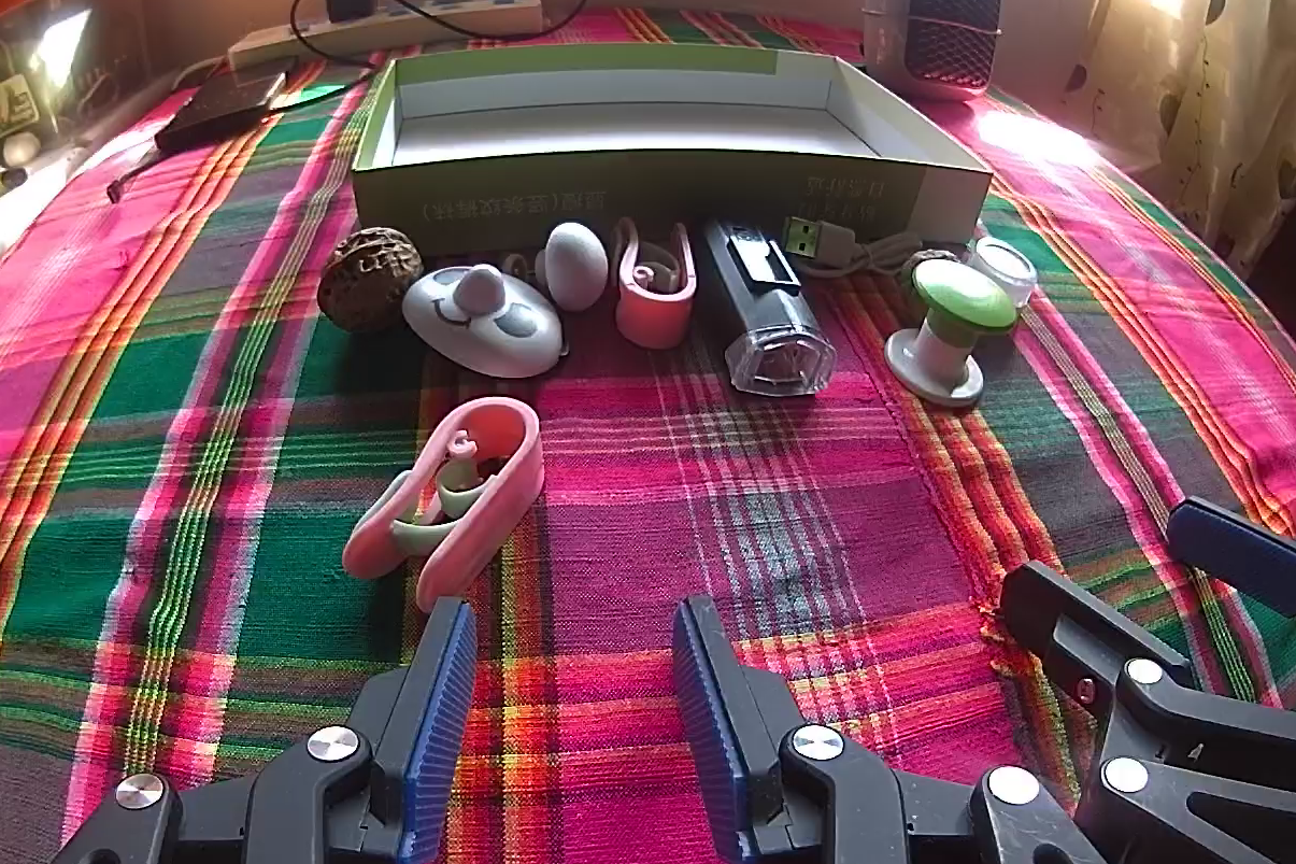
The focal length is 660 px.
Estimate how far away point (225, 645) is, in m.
0.12
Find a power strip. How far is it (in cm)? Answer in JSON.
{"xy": [392, 19], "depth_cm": 42.3}
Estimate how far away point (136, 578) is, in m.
0.14
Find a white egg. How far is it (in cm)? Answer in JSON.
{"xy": [577, 264], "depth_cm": 18.1}
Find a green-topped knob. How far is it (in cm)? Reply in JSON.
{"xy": [951, 326], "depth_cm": 16.1}
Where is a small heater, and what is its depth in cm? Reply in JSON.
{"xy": [935, 9], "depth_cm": 32.4}
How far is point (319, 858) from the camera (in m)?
0.06
